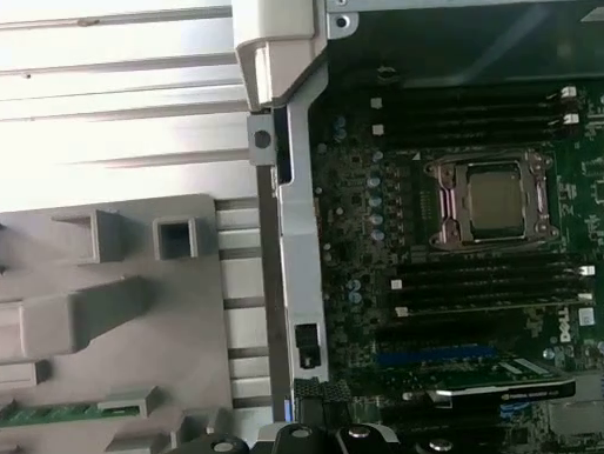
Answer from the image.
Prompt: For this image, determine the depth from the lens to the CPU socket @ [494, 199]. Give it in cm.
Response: 35.8 cm.

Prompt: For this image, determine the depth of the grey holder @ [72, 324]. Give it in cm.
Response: 22.6 cm.

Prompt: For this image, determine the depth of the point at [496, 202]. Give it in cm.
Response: 35.8 cm.

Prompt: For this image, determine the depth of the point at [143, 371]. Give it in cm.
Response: 36.1 cm.

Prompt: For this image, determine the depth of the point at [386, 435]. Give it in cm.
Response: 11.6 cm.

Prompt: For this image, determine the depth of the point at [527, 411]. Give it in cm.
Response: 36.1 cm.

